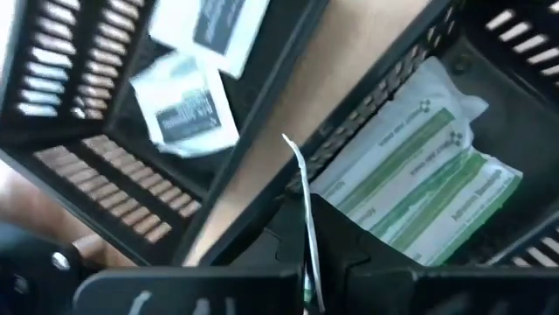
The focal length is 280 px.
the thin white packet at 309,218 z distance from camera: 8.6 cm
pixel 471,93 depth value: 12.1 cm
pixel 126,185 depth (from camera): 15.2 cm
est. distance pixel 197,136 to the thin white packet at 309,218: 9.6 cm
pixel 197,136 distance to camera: 15.9 cm
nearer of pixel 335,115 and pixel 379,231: pixel 335,115
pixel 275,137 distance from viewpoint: 15.1 cm
